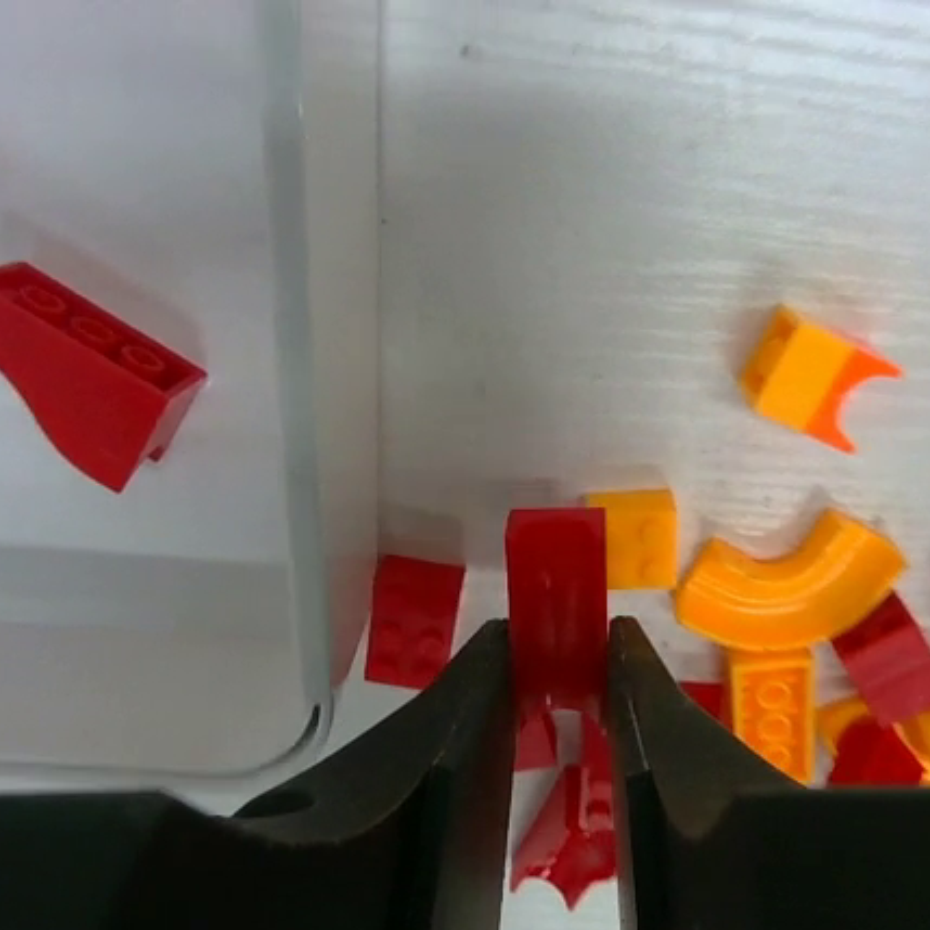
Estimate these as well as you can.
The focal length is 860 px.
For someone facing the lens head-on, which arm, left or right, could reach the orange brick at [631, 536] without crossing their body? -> left
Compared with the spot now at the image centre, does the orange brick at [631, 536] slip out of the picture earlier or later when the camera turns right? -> later
